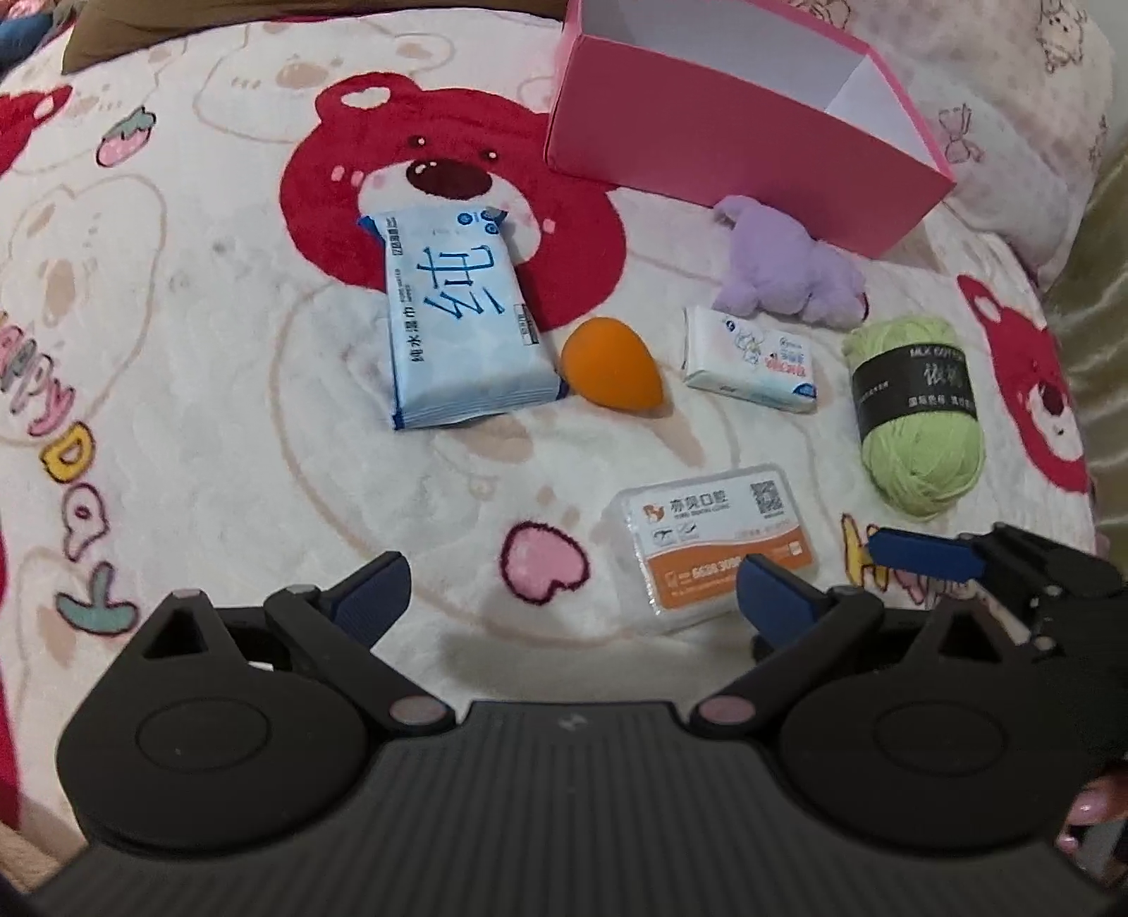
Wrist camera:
Which side of the orange egg-shaped sponge, left or right in the camera view, faces away from the purple plush toy?
Left
Sweeping a vertical line from the image's left edge toward its right, would it reach the purple plush toy before the blue wet-wipe pack @ column 462, row 325?
No
If a person looks straight into the lens, is the orange egg-shaped sponge on their right side relative to the green yarn ball?
Yes
Which half of the photo, right or left, would you crop off to keep the green yarn ball?
Left
If I put my fingers on the left side of the small tissue pack @ column 751, row 360, from the camera's view, are they between the small tissue pack @ column 751, row 360 and the blue wet-wipe pack @ column 462, row 325?
Yes
Trimming the picture strip by strip from its bottom, does the green yarn ball survive longer than the purple plush toy?
No
